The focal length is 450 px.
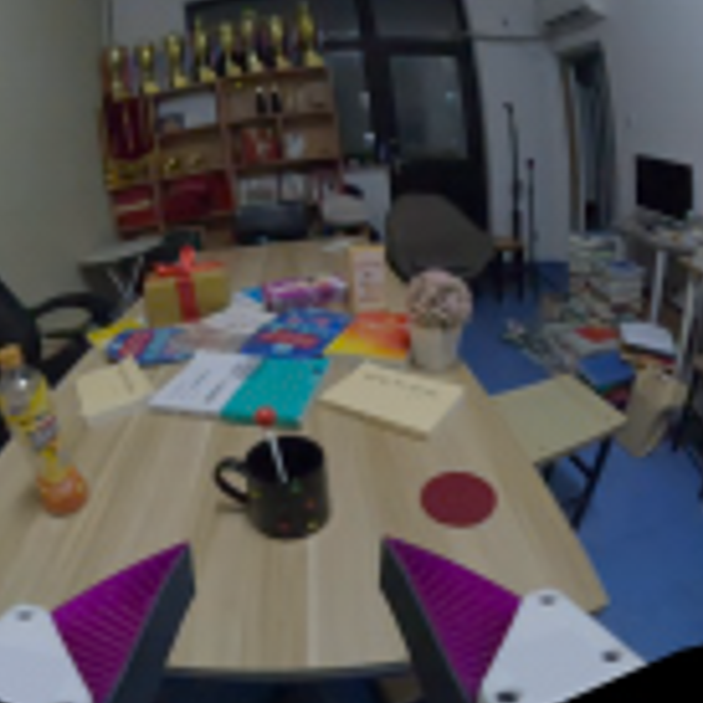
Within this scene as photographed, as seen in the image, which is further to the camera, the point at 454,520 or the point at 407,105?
the point at 407,105

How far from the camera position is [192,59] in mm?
2526

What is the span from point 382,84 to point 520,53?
1263 mm

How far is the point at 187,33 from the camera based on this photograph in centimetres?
249.1

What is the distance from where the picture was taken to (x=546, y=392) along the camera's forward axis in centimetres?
134.5

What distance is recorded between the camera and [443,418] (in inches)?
25.53

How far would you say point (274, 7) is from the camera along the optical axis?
2.551 metres

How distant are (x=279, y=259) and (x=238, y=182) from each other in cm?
157.1

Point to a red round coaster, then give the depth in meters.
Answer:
[459, 495], 0.497 meters

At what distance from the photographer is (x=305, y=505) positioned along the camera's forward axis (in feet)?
1.440

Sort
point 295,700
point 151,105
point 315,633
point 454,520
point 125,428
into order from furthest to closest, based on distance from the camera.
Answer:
1. point 151,105
2. point 295,700
3. point 125,428
4. point 454,520
5. point 315,633

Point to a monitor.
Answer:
(664,192)

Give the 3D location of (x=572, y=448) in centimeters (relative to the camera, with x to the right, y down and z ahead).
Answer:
(61.2, 25.3, 110.0)

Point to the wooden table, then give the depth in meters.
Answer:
(146, 490), 0.517 meters

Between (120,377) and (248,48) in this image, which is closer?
(120,377)

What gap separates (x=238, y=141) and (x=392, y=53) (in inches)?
53.90

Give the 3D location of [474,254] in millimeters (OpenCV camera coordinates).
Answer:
(831, -645, 2868)

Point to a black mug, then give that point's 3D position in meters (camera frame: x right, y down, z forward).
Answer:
(274, 484), at (-0.073, 0.131, 0.424)

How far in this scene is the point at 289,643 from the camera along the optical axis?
0.327m

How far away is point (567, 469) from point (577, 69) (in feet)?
10.425

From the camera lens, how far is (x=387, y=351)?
0.833m
